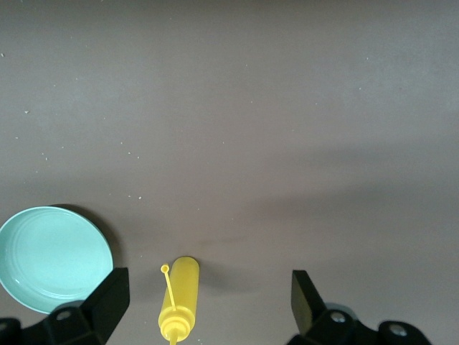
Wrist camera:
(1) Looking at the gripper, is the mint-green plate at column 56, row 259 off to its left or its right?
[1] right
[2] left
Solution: [2] left
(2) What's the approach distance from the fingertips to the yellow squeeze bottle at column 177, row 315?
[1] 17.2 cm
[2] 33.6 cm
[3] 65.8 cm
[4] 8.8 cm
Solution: [1] 17.2 cm
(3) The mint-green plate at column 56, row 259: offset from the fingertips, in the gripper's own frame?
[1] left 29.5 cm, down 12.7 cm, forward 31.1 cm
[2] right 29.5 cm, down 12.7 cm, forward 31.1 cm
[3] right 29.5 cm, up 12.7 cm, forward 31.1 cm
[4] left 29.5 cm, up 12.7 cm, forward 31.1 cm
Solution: [1] left 29.5 cm, down 12.7 cm, forward 31.1 cm
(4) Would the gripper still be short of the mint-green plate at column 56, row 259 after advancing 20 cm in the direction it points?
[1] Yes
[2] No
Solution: [1] Yes
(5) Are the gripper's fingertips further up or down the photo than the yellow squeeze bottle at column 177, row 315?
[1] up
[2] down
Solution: [1] up
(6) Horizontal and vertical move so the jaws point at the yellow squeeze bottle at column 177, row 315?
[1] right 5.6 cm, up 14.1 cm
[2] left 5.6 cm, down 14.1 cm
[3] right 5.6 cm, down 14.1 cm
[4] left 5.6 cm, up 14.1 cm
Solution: [2] left 5.6 cm, down 14.1 cm
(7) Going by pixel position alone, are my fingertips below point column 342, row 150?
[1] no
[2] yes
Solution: [2] yes
